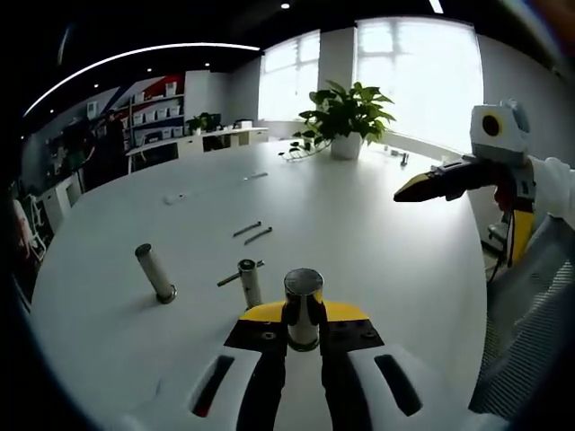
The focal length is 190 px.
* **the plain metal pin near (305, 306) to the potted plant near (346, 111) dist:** 79.0 cm
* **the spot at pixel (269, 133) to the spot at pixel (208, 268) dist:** 401.2 cm
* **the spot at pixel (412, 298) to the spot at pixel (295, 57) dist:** 399.3 cm
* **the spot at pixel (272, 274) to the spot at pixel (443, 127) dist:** 245.5 cm
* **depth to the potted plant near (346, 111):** 68.1 cm
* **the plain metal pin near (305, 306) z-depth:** 8.9 cm
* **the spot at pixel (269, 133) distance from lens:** 371.1 cm
